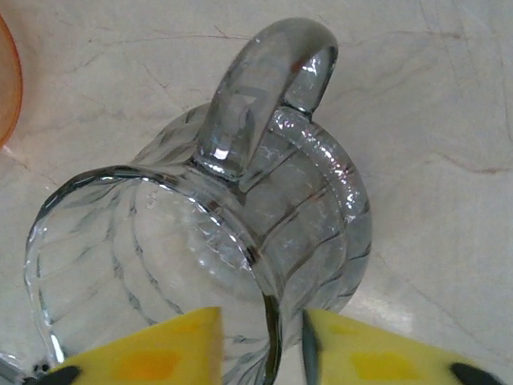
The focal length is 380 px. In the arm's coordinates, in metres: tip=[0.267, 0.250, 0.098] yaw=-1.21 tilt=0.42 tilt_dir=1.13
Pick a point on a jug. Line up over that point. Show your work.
Jug: pixel (239, 155)
Spot straight below the gripper: (317, 232)
Gap right in the picture ≈ -0.007 m
Gap up in the picture ≈ 0.042 m
Picture right, in the arm's axes = (cos(yaw), sin(yaw)) = (cos(-1.21), sin(-1.21)) = (0.353, -0.936)
Picture up, in the arm's axes = (-sin(yaw), cos(yaw)) = (0.936, 0.353)
Move = gap right × picture right + gap up × picture up = -0.007 × (0.353, -0.936) + 0.042 × (0.936, 0.353) = (0.037, 0.021) m
Goal = tip + move = (0.267, 0.250) + (0.037, 0.021) = (0.304, 0.271) m
Length of the move = √(0.037² + 0.021²) = 0.043 m
Lined up already (within 0.02 m)? 0.043 ≥ 0.02, so no
